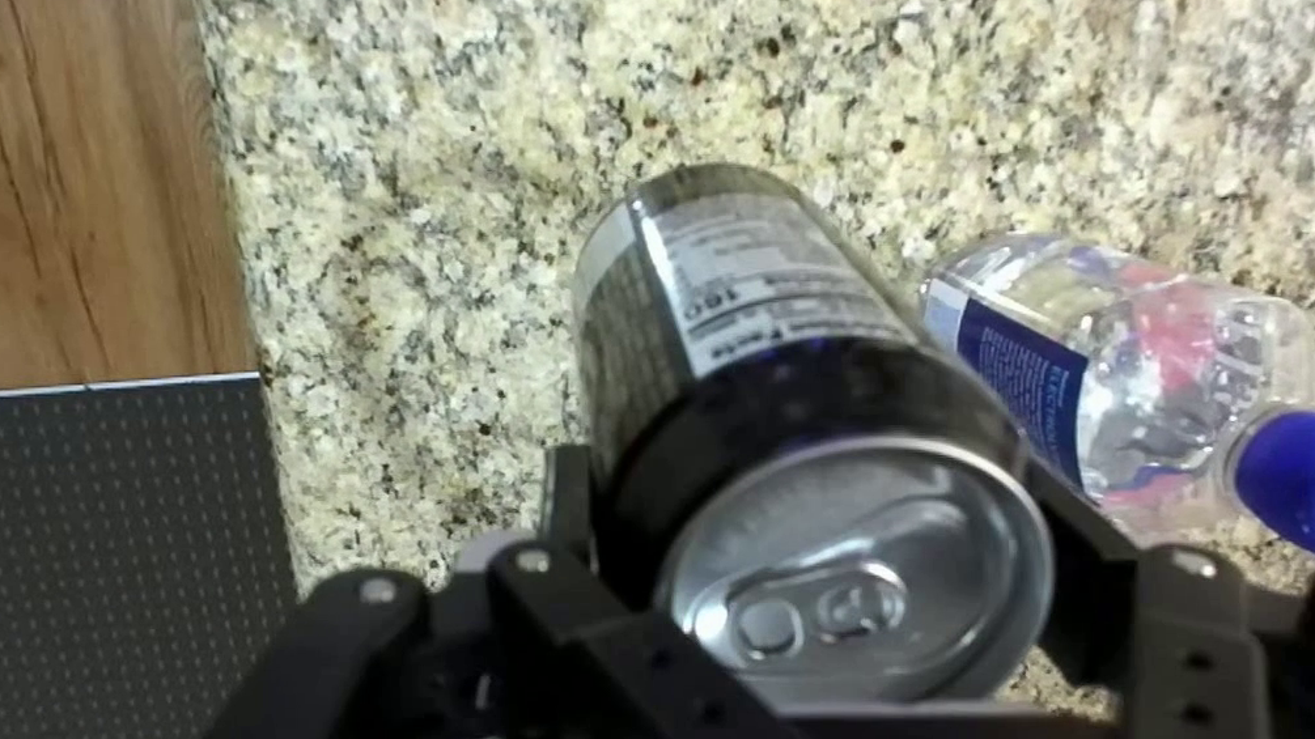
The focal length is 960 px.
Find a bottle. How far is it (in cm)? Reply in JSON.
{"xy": [1149, 362], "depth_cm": 25.3}
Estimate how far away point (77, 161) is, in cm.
109.2
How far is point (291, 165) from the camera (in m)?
0.341
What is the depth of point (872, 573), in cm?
12.9
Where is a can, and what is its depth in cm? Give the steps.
Location: (817, 517)
Edges: (593, 452), (1009, 415)
Size in pixels = √((1009 − 593)² + (452 − 415)²) = 418 px
True size ≈ 6.0 cm
Depth = focal length × true size / size in pixels = 960 × 6.0 / 418 = 13.8 cm
